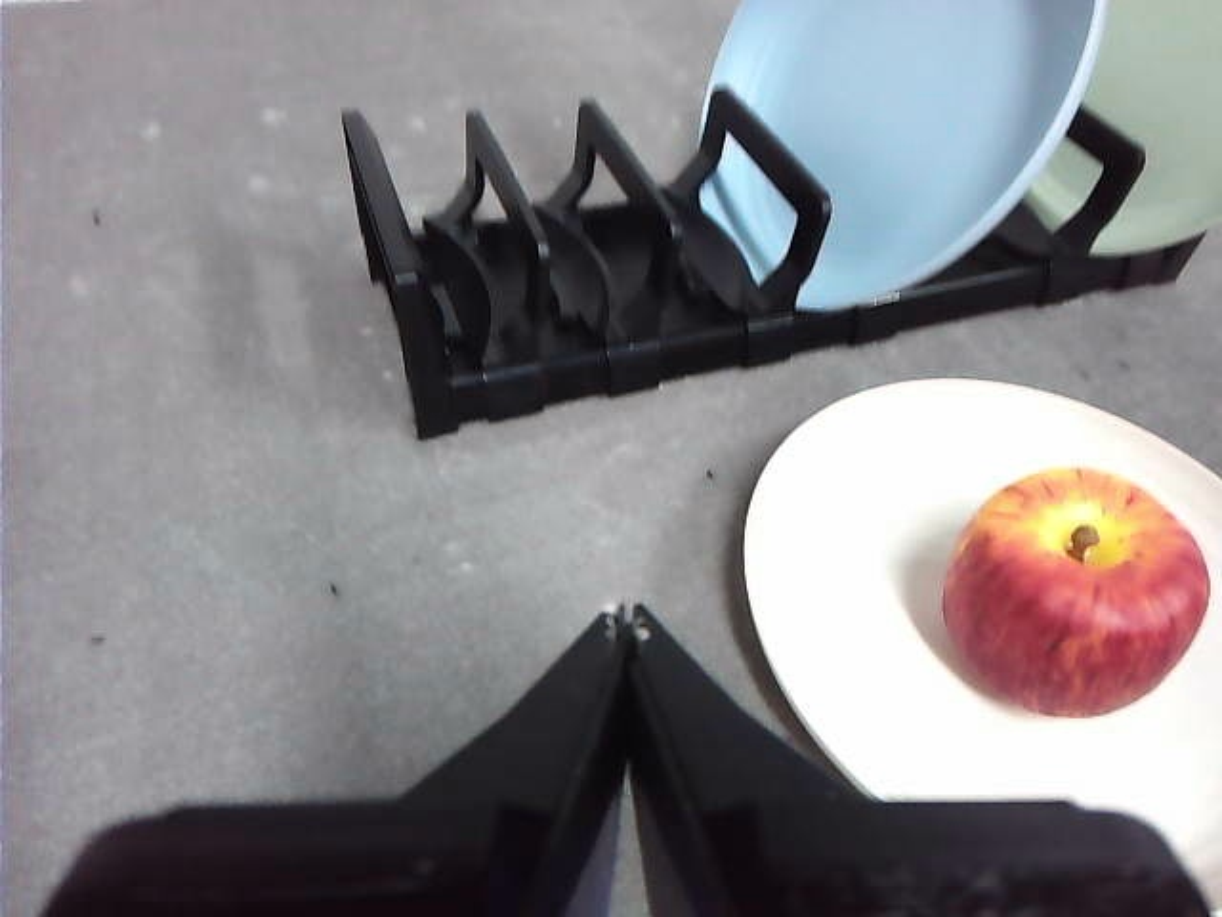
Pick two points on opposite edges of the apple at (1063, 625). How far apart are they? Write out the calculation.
True size: about 7.5 cm
Endpoints: (1031, 709), (1120, 477)
Size in pixels = sqrt((1120 - 1031)^2 + (709 - 477)^2) = 248 px
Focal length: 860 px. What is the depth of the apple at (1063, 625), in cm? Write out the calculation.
Depth = focal length * true size / size in pixels = 860 * 7.5 / 248 = 26.0 cm
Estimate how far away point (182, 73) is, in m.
0.523
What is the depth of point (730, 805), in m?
0.073
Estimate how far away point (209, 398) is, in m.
0.349
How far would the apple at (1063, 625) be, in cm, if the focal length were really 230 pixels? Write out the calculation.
Depth = focal length * true size / size in pixels = 230 * 7.5 / 248 = 7.0 cm
